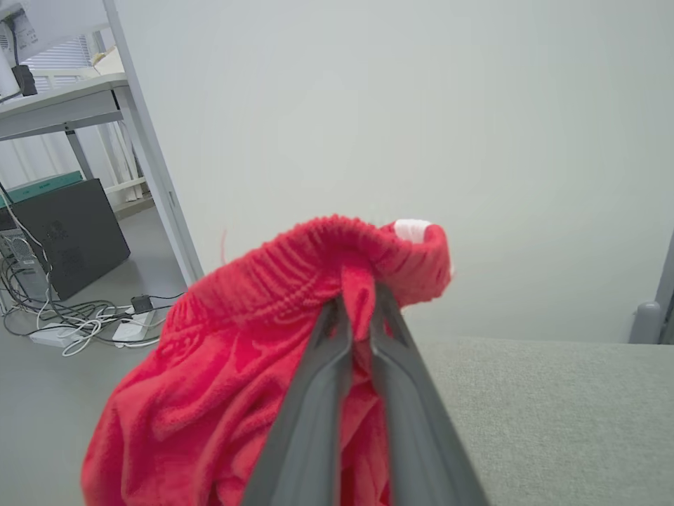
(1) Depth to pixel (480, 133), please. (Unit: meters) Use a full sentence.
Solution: Pixel (480, 133) is at a depth of 0.569 meters.
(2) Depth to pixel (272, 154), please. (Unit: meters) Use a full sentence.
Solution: Pixel (272, 154) is at a depth of 0.702 meters.
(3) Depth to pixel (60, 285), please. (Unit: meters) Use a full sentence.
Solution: Pixel (60, 285) is at a depth of 1.615 meters.
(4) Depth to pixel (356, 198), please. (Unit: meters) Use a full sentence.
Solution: Pixel (356, 198) is at a depth of 0.687 meters.
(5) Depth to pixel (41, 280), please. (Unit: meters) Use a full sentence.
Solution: Pixel (41, 280) is at a depth of 1.559 meters.
